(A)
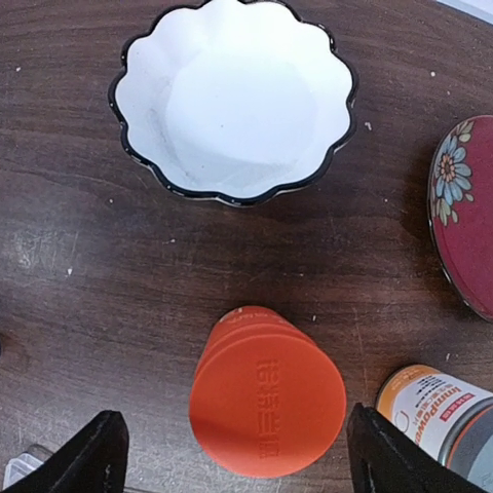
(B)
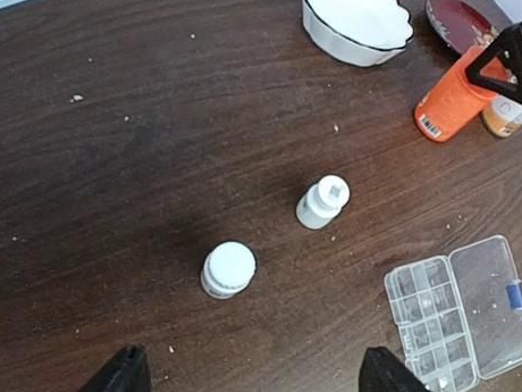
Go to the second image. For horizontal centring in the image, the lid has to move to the left.
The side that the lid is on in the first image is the right.
